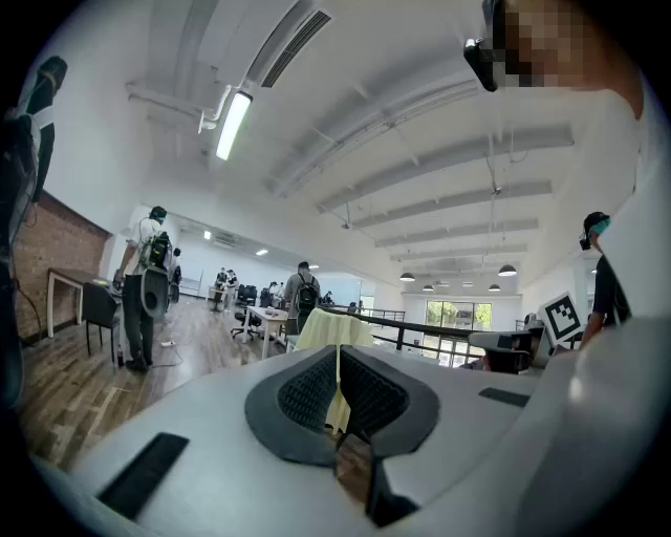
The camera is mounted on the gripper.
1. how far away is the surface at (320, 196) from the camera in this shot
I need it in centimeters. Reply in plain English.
In this image, the depth of the surface at (320, 196) is roughly 397.0 cm.
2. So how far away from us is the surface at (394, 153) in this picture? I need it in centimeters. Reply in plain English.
The depth of the surface at (394, 153) is 238.9 cm.
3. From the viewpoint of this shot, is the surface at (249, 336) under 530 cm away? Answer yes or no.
Yes.
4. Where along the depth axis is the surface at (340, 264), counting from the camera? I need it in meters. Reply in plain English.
From the viewpoint of this photo, the surface at (340, 264) is 5.170 m away.
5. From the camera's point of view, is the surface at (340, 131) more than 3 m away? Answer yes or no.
No.
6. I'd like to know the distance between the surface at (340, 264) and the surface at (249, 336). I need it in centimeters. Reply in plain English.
The estimated distance from the surface at (249, 336) to the surface at (340, 264) is 332.7 cm.
